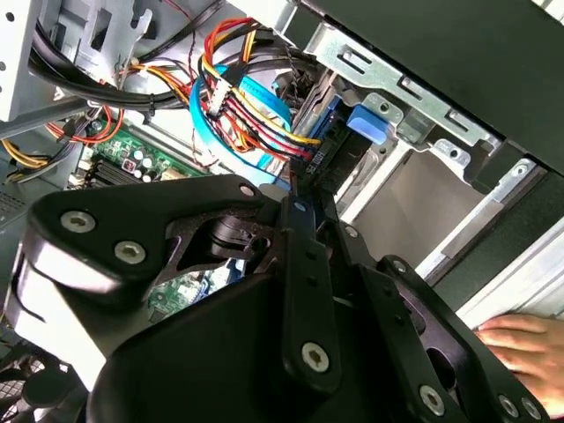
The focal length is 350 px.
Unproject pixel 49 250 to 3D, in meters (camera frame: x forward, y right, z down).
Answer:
(0.065, -0.043, 0.008)

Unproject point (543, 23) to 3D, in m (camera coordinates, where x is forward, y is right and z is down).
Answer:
(0.110, 0.084, -0.060)

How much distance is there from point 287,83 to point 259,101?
85 millimetres

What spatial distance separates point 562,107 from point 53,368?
0.420 metres

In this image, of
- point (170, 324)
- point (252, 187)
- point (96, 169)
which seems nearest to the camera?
point (170, 324)

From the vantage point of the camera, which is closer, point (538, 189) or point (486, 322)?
point (538, 189)

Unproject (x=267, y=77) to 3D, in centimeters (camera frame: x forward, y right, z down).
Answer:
(28.2, -1.1, -10.7)

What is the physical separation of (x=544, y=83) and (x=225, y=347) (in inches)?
5.22

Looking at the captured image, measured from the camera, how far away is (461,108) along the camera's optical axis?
0.128 meters

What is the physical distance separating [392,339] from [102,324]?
6.0 cm

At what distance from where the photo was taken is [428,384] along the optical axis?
0.069m

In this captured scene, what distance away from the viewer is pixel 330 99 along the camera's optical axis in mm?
155

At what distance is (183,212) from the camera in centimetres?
8.9

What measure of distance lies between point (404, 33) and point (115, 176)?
0.905ft

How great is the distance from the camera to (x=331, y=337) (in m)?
0.071

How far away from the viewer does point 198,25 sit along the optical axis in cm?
26.6

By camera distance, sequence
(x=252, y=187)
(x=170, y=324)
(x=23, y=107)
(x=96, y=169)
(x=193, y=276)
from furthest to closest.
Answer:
(x=193, y=276), (x=96, y=169), (x=23, y=107), (x=252, y=187), (x=170, y=324)

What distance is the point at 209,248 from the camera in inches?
4.40

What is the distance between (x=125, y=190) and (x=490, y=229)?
13.9 cm

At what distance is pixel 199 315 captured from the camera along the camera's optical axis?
71 mm

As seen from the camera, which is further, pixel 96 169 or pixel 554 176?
pixel 96 169

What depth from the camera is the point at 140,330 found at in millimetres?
68
